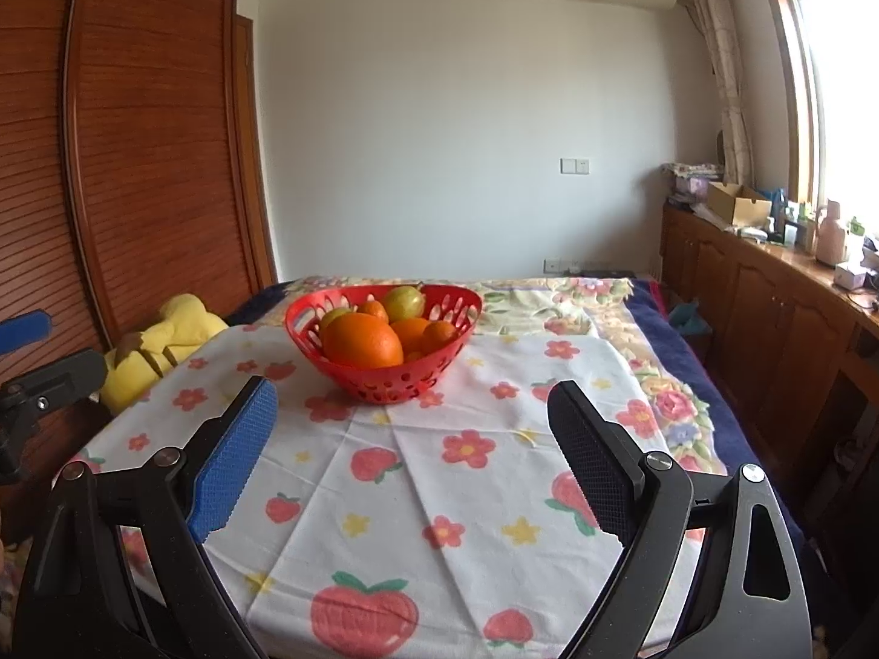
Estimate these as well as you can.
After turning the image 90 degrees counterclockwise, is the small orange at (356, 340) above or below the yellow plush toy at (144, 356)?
above

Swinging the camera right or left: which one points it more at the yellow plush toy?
left

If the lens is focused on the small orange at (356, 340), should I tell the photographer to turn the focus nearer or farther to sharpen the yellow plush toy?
farther

